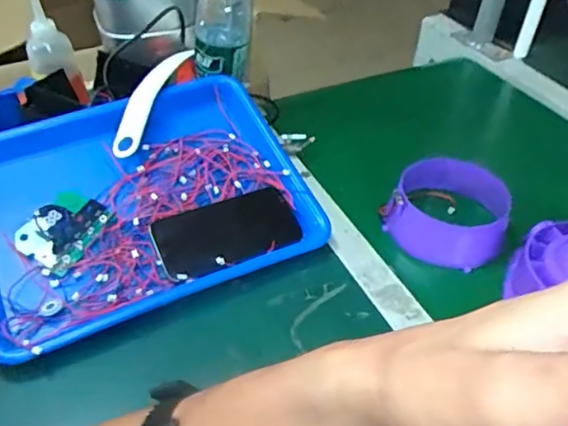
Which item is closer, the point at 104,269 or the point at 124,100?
the point at 104,269

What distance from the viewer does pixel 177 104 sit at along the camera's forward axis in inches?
25.24

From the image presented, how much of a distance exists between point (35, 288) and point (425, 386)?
430 millimetres

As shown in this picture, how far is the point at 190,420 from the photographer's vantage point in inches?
10.30

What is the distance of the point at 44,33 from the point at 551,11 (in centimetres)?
81.7

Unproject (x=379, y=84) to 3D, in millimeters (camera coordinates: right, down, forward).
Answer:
(152, -205, 898)

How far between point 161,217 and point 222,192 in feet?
0.23

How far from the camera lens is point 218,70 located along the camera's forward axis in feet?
2.19

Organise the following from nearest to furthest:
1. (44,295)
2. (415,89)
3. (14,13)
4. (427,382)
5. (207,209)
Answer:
(427,382)
(44,295)
(207,209)
(415,89)
(14,13)

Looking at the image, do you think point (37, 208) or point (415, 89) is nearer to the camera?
point (37, 208)

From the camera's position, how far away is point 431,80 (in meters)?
0.91

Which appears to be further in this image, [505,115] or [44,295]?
[505,115]

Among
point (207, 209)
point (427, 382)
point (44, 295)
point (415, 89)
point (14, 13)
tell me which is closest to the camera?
point (427, 382)

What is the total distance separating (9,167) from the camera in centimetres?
55.4

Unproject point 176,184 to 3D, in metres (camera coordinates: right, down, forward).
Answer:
(-0.113, -0.030, 0.583)

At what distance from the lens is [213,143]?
24.39 inches

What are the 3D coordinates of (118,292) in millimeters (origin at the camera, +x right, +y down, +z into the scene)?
(-153, 73, 509)

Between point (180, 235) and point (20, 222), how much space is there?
153 millimetres

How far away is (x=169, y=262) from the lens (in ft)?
1.73

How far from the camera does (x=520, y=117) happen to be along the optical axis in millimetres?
969

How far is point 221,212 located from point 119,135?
0.14m

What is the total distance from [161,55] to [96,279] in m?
0.32

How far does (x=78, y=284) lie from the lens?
0.51 meters
